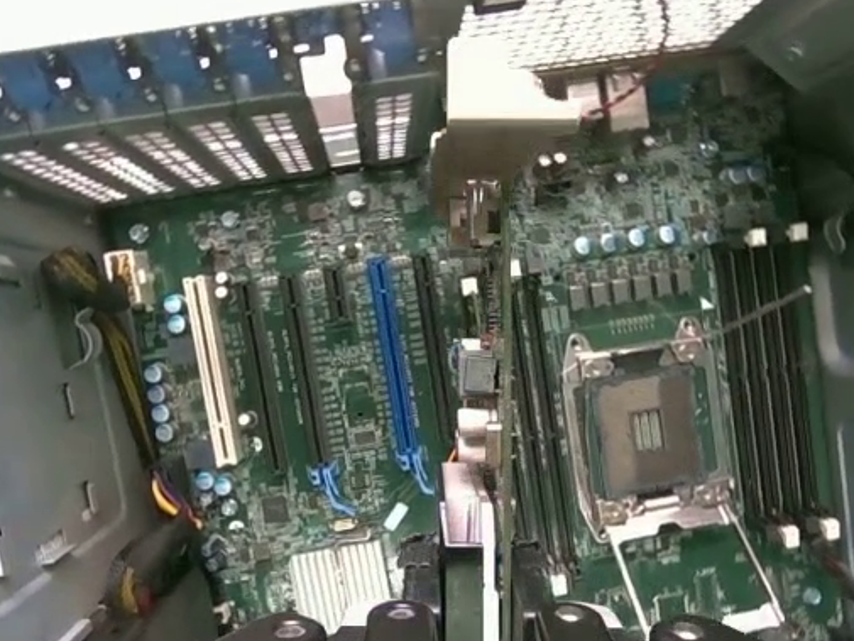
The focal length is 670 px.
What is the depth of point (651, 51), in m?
0.271
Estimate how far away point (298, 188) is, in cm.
30.6
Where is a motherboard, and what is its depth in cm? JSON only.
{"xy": [315, 320], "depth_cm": 30.9}
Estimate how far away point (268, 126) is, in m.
0.225
